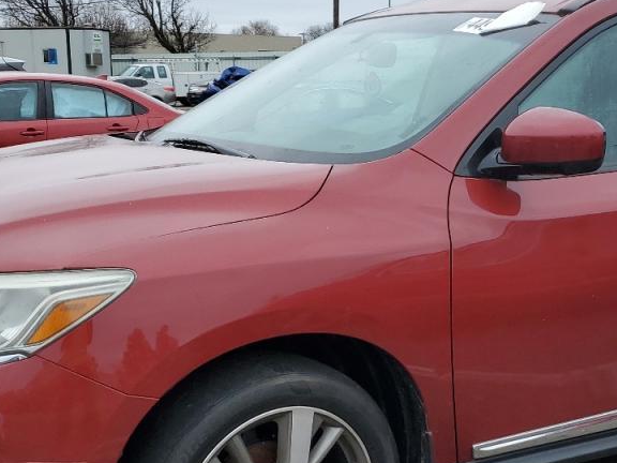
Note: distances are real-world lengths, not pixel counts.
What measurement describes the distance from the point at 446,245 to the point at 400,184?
202 millimetres

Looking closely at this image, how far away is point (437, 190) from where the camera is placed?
112 inches

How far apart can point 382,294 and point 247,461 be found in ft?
1.77

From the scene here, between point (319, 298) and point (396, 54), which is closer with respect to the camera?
point (319, 298)

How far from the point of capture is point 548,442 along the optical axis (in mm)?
3021

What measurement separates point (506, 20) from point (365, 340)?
121cm

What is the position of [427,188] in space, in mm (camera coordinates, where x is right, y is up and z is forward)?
(321, 116, 2840)

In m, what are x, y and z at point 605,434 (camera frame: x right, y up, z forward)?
(0.92, -0.62, 3.15)

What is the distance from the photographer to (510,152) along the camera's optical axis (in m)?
2.78

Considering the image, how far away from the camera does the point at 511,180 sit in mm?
2915

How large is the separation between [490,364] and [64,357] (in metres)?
1.16

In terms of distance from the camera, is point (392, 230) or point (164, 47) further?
point (164, 47)

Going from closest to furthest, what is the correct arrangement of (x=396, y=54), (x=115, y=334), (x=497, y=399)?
(x=115, y=334), (x=497, y=399), (x=396, y=54)

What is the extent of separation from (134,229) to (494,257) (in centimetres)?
97

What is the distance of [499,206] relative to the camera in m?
2.90

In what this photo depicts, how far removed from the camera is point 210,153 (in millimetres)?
3204

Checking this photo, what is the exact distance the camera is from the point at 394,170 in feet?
9.31

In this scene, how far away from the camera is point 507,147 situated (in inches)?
110

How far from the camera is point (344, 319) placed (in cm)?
264

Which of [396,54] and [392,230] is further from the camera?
[396,54]

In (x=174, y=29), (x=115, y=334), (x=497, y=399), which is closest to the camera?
(x=115, y=334)

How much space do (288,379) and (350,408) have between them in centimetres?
21

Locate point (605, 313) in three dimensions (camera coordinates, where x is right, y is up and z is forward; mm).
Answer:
(874, -238, 3037)
